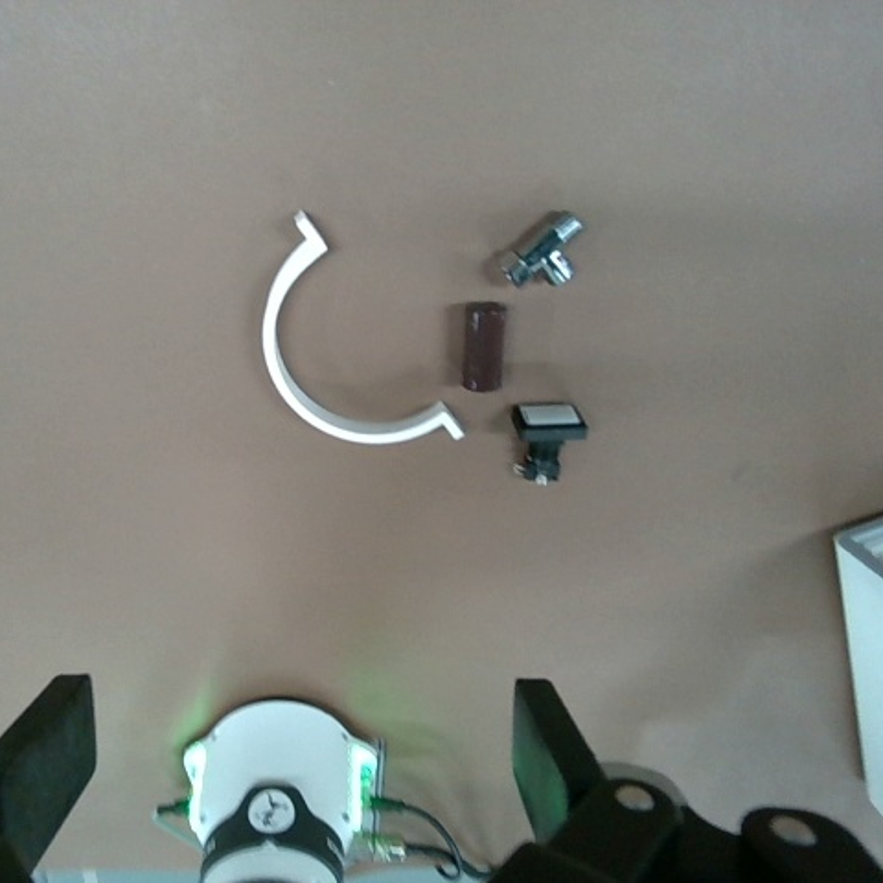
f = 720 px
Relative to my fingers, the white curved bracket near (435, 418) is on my right.
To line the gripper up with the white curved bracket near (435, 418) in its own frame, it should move 7.5 centimetres right and 5.2 centimetres up.
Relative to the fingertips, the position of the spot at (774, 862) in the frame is lower.
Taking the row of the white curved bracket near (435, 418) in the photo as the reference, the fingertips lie below it.
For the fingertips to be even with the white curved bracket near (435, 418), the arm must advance 38.0 centimetres.
